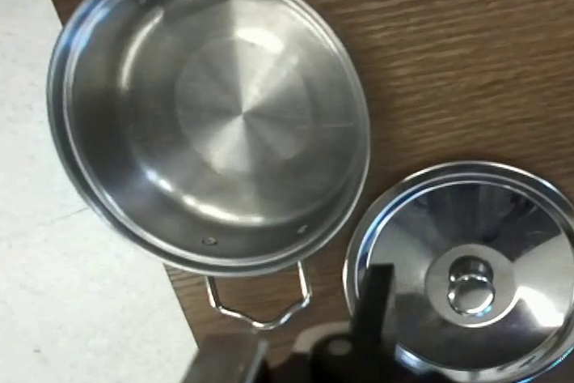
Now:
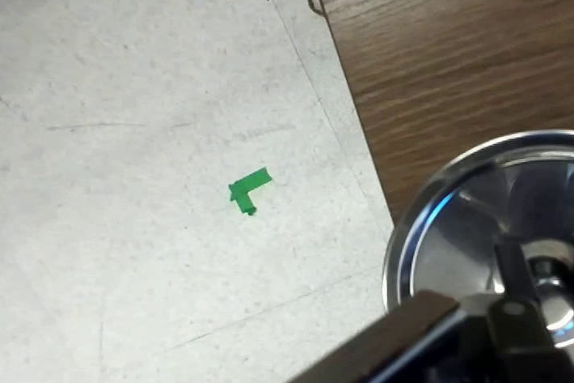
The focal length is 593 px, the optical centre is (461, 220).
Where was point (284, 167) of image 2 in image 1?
hidden
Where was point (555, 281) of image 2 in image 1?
moved
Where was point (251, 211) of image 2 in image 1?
hidden
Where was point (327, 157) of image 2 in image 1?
hidden
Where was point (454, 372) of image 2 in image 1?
on the gripper
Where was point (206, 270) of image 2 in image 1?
hidden
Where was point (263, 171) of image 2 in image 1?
hidden
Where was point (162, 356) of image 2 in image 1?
[49, 227]
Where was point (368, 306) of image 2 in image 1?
hidden
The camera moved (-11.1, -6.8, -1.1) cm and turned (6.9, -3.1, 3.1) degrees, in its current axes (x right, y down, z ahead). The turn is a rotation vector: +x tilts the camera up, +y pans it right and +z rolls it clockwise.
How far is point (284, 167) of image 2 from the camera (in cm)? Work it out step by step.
In image 1: hidden, so can't triangulate
Depth by eye ≈ 93.9 cm
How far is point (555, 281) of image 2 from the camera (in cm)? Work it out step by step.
In image 1: it moved, so can't triangulate
Depth by eye ≈ 16.8 cm
